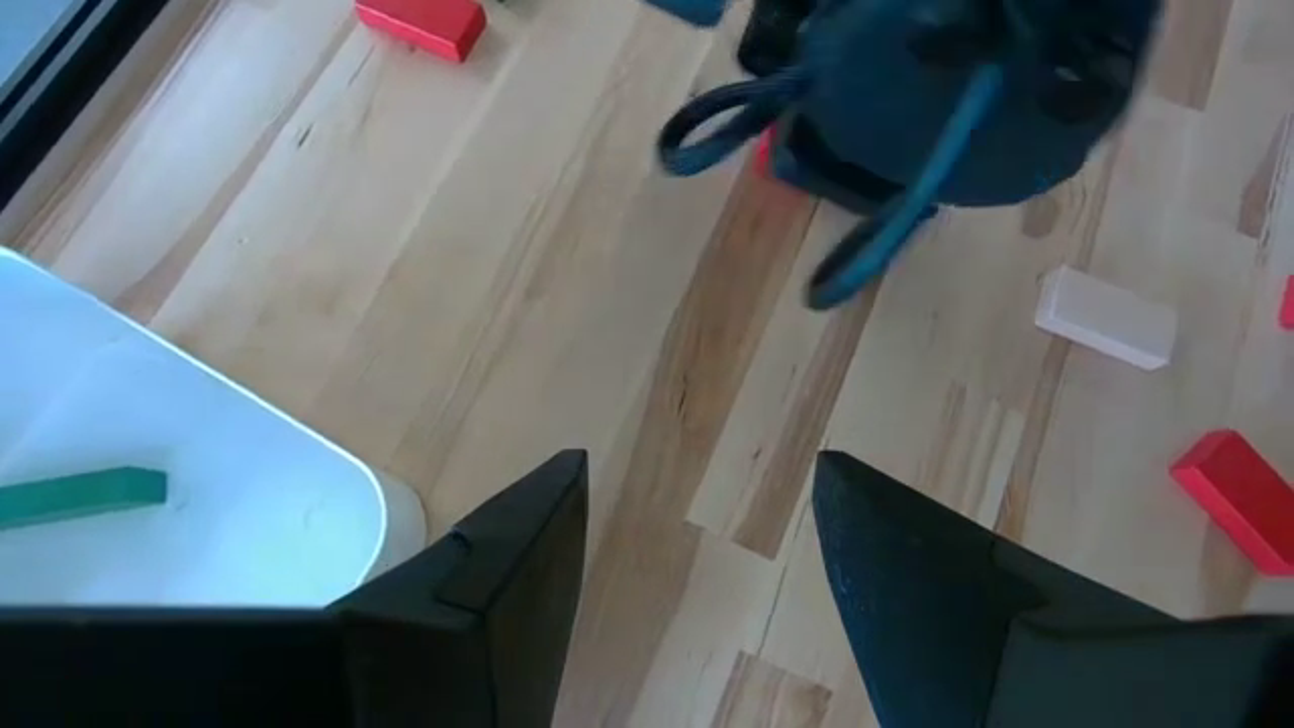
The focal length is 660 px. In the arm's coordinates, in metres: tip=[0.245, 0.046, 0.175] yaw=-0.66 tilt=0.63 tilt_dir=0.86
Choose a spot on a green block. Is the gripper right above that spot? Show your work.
Green block: at (61, 498)
Where the gripper would land: (658, 529)
Offset right in the picture ≈ -0.244 m
Offset up in the picture ≈ 0.011 m
Picture right, in the arm's axes = (cos(yaw), sin(yaw)) = (cos(-0.66), sin(-0.66)) = (0.790, -0.613)
Picture up, in the arm's axes = (-sin(yaw), cos(yaw)) = (0.613, 0.790)
Move = offset right · picture right + offset up · picture up = -0.244 · (0.790, -0.613) + 0.011 · (0.613, 0.790) = (-0.186, 0.158) m
Target = tip + move = (0.245, 0.046) + (-0.186, 0.158) = (0.059, 0.204) m
Length of the move = √((-0.186)² + 0.158²) = 0.244 m
Lined up (within 0.02 m)? 0.244 ≥ 0.02, so no
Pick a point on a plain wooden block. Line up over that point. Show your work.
Plain wooden block: at (1094, 312)
Where the gripper would land: (658, 529)
Offset right in the picture ≈ 0.212 m
Offset up in the picture ≈ 0.101 m
Picture right, in the arm's axes = (cos(yaw), sin(yaw)) = (cos(-0.66), sin(-0.66)) = (0.790, -0.613)
Picture up, in the arm's axes = (-sin(yaw), cos(yaw)) = (0.613, 0.790)
Move = offset right · picture right + offset up · picture up = 0.212 · (0.790, -0.613) + 0.101 · (0.613, 0.790) = (0.229, -0.050) m
Target = tip + move = (0.245, 0.046) + (0.229, -0.050) = (0.474, -0.004) m
Length of the move = √(0.229² + (-0.050)²) = 0.234 m
Lined up before moving (within 0.02 m)? 0.234 ≥ 0.02, so no
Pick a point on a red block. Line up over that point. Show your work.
Red block: at (1224, 474)
Where the gripper would land: (658, 529)
Offset right in the picture ≈ 0.259 m
Offset up in the picture ≈ 0.024 m
Picture right, in the arm's axes = (cos(yaw), sin(yaw)) = (cos(-0.66), sin(-0.66)) = (0.790, -0.613)
Picture up, in the arm's axes = (-sin(yaw), cos(yaw)) = (0.613, 0.790)
Move = offset right · picture right + offset up · picture up = 0.259 · (0.790, -0.613) + 0.024 · (0.613, 0.790) = (0.219, -0.140) m
Target = tip + move = (0.245, 0.046) + (0.219, -0.140) = (0.464, -0.094) m
Length of the move = √(0.219² + (-0.140)²) = 0.260 m
Lined up before moving (within 0.02 m)? 0.260 ≥ 0.02, so no
